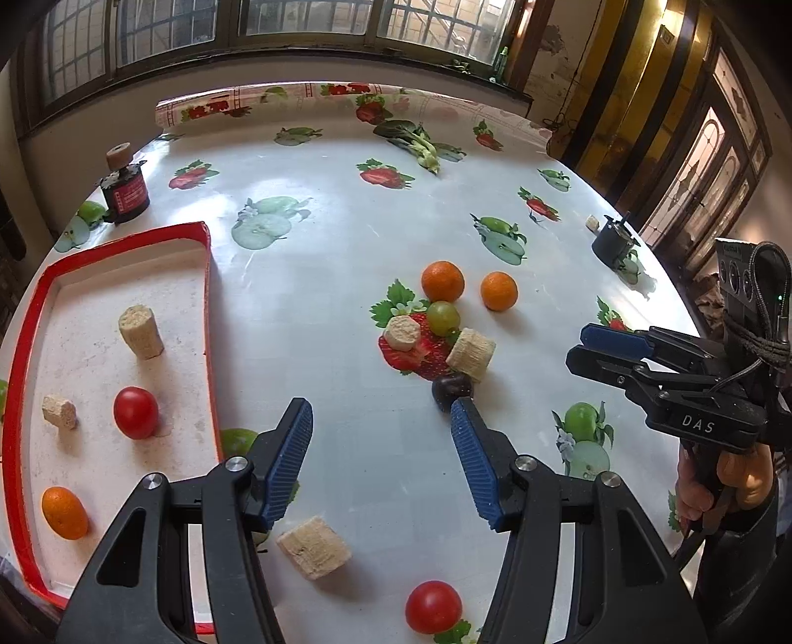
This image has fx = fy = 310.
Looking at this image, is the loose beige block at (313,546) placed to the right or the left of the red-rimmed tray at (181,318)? right
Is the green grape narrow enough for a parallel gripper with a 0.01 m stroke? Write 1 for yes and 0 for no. 0
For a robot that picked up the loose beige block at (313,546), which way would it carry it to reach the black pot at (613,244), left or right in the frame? right
